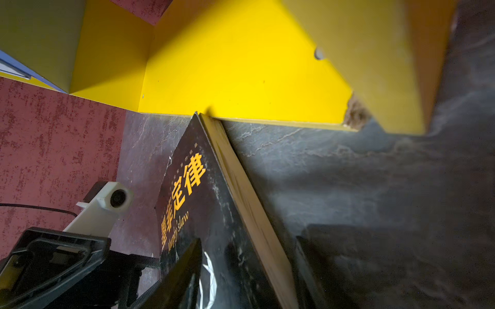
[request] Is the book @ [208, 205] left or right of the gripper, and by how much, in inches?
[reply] That's 0.9 inches left.
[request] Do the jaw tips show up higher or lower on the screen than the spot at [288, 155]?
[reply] The jaw tips are lower in the picture.
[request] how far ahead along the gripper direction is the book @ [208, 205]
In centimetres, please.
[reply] Still 3.3 centimetres.
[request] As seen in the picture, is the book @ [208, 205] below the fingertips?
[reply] No.
